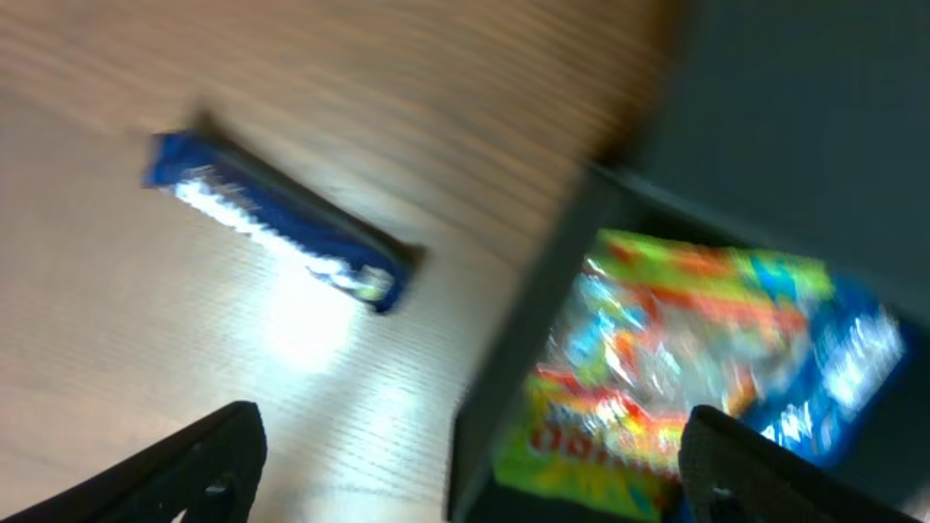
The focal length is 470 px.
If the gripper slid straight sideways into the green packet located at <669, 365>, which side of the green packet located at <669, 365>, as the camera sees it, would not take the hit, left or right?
right
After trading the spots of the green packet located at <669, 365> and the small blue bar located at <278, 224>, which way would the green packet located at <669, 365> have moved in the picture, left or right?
left
